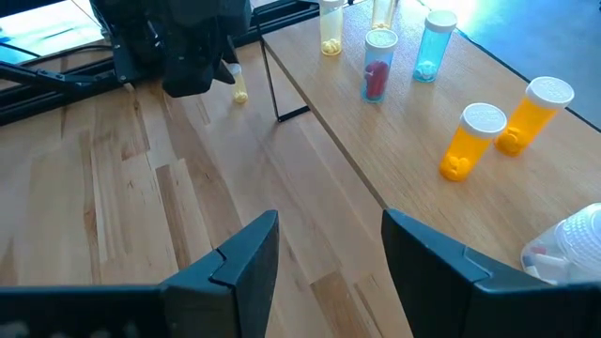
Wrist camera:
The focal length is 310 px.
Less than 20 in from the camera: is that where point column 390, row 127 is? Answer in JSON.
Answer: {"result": true}
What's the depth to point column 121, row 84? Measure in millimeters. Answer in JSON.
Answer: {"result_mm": 545}
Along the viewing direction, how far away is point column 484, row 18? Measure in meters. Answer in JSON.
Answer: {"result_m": 1.959}
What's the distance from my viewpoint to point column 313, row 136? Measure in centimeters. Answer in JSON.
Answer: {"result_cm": 45.8}
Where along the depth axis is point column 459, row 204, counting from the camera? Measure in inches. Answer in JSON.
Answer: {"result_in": 8.9}
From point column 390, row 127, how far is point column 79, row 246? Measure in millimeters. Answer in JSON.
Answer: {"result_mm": 402}
